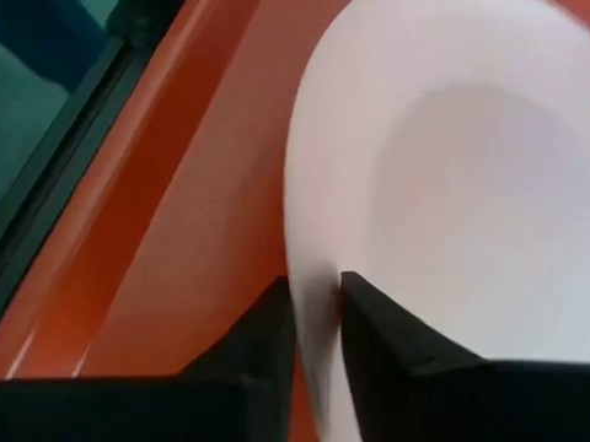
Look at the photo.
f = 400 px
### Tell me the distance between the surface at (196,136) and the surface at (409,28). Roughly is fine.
approximately 9 cm

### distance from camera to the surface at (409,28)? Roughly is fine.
approximately 14 cm

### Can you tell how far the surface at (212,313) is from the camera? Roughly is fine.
approximately 14 cm

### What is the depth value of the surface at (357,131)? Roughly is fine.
approximately 13 cm

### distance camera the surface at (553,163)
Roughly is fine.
approximately 18 cm

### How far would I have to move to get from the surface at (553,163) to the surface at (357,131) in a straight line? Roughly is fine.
approximately 11 cm

